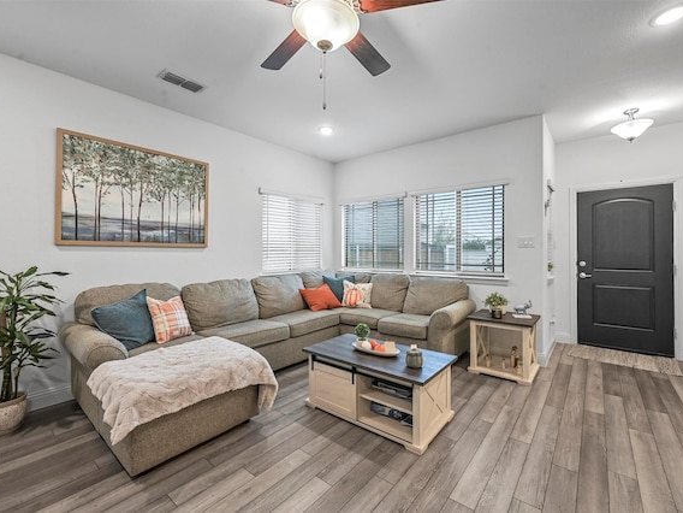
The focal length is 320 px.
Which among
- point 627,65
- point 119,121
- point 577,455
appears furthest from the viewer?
point 119,121

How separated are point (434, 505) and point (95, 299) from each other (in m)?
2.97

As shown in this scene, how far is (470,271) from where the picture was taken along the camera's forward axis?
160 inches

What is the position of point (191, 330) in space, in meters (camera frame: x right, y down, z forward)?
(-1.43, 0.71, 3.15)

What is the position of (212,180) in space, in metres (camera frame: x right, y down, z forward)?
(-1.52, -0.90, 3.86)

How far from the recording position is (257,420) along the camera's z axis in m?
2.46

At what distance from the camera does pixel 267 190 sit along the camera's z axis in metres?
4.45

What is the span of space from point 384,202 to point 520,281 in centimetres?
220

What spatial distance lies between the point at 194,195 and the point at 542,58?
3526 millimetres

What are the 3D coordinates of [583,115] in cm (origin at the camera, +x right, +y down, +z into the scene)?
(264, -154, 343)

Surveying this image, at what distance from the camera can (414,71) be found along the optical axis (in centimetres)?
265

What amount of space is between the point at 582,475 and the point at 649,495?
0.94 ft

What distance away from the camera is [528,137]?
3542 mm

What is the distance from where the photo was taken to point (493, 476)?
182 cm

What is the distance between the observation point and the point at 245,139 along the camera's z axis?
166 inches

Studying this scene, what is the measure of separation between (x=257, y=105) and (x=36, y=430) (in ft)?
10.6

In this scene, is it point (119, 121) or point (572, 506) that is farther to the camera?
point (119, 121)

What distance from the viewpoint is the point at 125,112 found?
10.4ft

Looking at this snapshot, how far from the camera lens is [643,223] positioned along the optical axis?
12.7 ft

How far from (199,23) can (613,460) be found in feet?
12.5

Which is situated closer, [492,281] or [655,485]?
[655,485]

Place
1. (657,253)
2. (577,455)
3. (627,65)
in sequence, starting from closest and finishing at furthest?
1. (577,455)
2. (627,65)
3. (657,253)

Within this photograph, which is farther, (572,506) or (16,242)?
(16,242)
